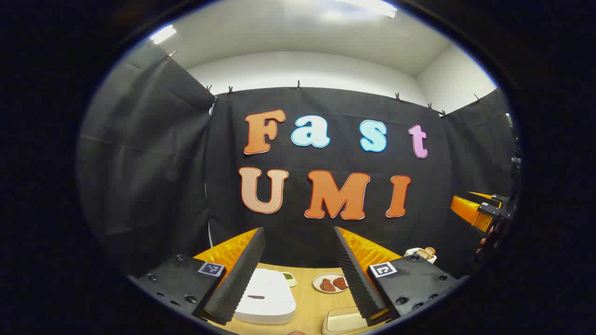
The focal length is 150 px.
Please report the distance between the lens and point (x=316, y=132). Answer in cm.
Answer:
Around 86.0 cm
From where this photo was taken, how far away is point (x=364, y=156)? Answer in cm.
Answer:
Around 78.7 cm
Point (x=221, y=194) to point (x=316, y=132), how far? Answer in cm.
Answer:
Around 79.0 cm
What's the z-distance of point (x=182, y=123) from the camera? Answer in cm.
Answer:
Around 67.6 cm
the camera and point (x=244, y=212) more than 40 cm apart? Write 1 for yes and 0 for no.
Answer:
1
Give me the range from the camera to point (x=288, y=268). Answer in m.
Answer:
Around 0.729 m
